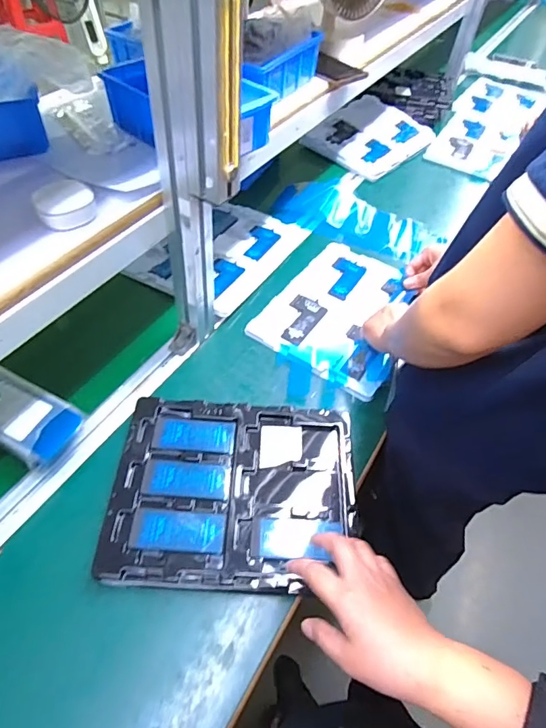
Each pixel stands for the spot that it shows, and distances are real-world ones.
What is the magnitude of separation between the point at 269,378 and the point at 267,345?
59 millimetres

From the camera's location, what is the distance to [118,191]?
49.9cm

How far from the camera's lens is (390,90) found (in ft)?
4.093

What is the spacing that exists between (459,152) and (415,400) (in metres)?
0.892

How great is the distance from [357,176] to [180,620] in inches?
37.13

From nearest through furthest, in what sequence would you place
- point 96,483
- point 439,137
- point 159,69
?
1. point 159,69
2. point 96,483
3. point 439,137

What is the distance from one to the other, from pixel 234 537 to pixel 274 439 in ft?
0.673

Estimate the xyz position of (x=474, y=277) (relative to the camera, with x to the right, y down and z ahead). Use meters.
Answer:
(0.145, -0.062, 0.325)

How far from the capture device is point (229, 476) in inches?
21.11

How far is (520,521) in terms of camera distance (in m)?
1.457

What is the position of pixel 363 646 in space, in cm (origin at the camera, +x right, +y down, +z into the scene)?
(6.7, 20.9, 33.3)

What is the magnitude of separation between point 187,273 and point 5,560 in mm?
386

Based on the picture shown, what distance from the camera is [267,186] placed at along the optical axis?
1063 millimetres

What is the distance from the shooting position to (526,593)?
1412 mm

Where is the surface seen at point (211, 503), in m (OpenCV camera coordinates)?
(-0.070, 0.159, 0.514)

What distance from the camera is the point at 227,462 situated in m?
0.546

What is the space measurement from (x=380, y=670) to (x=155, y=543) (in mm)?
259

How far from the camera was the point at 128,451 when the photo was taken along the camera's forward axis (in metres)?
0.548

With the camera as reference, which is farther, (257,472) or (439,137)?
(439,137)

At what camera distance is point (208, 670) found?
1.412 ft

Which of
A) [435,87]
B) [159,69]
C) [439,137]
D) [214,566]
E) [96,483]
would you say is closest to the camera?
[159,69]

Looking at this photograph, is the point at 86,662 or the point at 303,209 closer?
the point at 86,662

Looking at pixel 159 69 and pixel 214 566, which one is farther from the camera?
pixel 214 566
